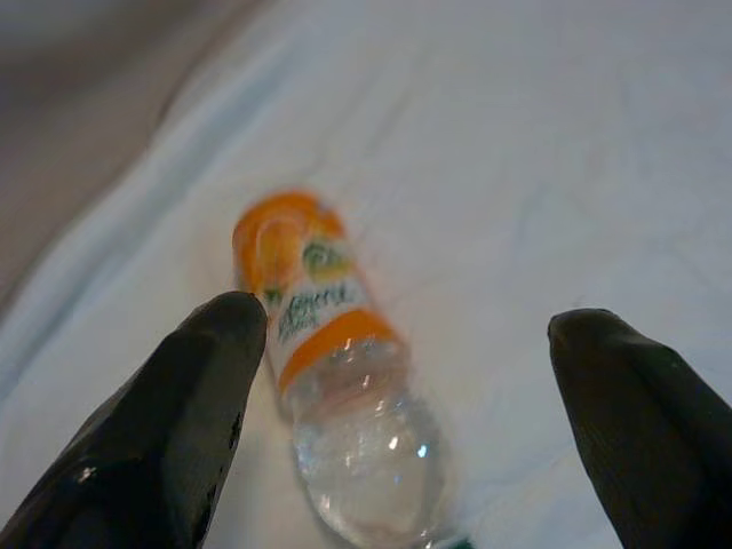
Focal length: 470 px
distance from camera to the spot at 641,118? Tell me briefly.
Answer:
Roughly 40.8 cm from the viewpoint.
Is the spot at 183,335 set back farther from the camera than the spot at 331,85? Reply YES or NO.
Answer:
NO
Check: the spot at 160,89 nearer than 80 cm to camera? Reply YES or NO.
Answer:
YES
